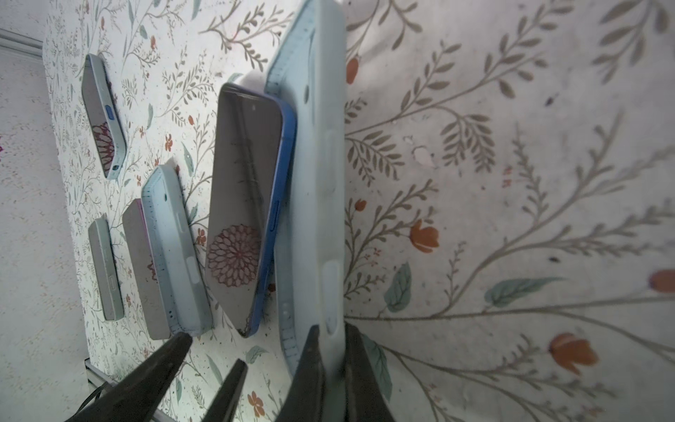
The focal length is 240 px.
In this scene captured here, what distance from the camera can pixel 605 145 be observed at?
0.228ft

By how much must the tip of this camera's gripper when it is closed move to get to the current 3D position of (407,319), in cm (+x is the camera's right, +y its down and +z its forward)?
(3.4, -0.2, 1.3)

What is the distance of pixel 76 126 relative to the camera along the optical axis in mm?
436

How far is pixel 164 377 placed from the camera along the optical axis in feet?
0.398

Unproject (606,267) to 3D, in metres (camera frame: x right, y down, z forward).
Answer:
(0.082, 0.018, 0.071)

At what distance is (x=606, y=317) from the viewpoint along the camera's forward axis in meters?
0.072

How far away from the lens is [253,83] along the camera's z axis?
0.501 feet

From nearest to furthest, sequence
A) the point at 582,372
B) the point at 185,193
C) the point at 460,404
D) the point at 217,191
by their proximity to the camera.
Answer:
the point at 582,372 → the point at 460,404 → the point at 217,191 → the point at 185,193

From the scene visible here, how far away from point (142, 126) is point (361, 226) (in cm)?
28.5

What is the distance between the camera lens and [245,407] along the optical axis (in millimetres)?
188

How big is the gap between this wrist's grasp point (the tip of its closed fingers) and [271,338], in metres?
0.089

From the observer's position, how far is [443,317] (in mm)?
99

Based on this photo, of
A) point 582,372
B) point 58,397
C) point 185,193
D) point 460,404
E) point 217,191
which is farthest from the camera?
point 58,397

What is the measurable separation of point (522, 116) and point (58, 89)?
795mm

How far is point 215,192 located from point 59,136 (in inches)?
26.39

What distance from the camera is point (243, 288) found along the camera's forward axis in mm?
150

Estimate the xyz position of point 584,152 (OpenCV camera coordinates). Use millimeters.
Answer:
(76, -15, 72)

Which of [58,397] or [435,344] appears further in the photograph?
[58,397]

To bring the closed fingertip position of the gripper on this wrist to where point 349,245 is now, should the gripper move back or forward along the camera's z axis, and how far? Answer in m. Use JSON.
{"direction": "forward", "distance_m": 0.027}

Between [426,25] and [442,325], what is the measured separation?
115mm

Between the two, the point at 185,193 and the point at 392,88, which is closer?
the point at 392,88

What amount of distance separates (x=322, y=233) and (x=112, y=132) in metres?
0.353

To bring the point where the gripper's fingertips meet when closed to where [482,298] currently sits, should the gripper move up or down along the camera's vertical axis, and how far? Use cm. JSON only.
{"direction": "up", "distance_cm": 1.7}

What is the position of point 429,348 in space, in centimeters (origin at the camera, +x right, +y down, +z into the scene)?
(4.1, 5.9, 10.3)

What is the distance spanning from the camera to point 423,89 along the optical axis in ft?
0.316

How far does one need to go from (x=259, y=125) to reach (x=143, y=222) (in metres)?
0.221

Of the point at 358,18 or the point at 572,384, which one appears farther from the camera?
the point at 358,18
